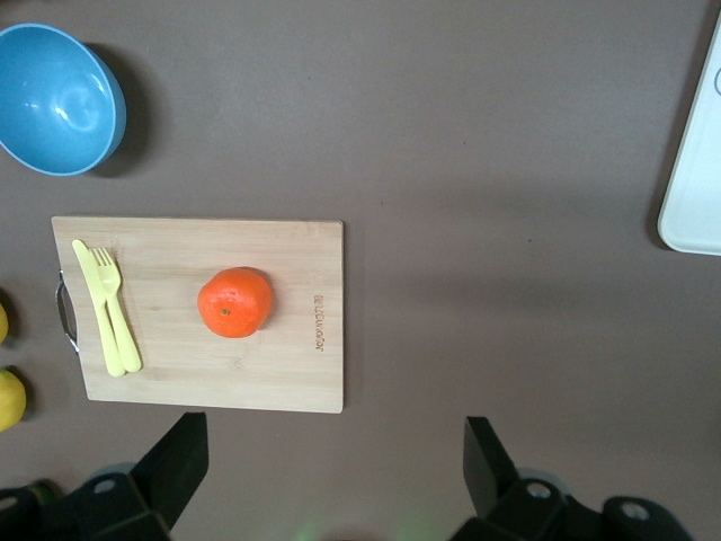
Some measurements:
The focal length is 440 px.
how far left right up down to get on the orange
0.12 metres to the left, 0.01 metres up
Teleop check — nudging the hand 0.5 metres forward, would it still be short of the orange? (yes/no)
no
